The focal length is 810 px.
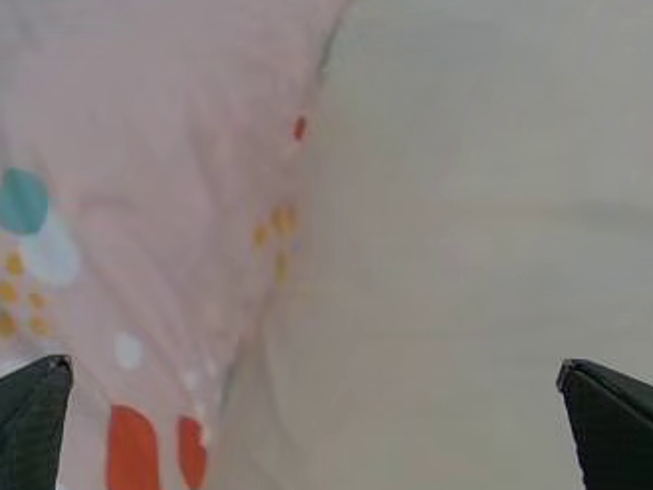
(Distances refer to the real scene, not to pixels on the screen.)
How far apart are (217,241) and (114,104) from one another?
0.07 m

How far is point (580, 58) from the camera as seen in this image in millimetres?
585

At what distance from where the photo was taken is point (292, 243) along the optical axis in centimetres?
42.9

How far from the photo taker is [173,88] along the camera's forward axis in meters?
0.36

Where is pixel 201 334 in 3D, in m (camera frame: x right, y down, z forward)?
(-0.050, 0.035, 0.311)

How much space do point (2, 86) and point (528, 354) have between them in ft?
0.89

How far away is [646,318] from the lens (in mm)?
412

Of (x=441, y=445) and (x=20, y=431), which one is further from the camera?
(x=441, y=445)

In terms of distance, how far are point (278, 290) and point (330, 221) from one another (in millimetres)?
62

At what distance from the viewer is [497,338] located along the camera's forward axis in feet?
1.34

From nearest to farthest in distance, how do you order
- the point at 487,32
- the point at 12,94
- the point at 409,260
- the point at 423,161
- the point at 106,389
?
the point at 106,389, the point at 12,94, the point at 409,260, the point at 423,161, the point at 487,32

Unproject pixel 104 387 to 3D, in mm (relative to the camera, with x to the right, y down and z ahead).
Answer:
(-75, 48, 262)

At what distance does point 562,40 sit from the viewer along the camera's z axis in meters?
0.60

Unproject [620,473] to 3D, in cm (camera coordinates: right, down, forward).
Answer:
(3.5, 2.7, 9.8)

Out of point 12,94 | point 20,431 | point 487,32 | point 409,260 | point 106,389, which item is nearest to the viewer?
point 20,431

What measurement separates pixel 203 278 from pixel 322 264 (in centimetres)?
13.6

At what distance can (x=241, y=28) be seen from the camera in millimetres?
421

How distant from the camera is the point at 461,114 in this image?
548mm

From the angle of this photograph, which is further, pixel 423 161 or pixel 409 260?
pixel 423 161

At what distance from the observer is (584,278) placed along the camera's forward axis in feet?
1.43

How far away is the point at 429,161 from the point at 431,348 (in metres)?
0.15

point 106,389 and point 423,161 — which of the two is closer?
point 106,389

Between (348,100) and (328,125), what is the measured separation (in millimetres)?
33
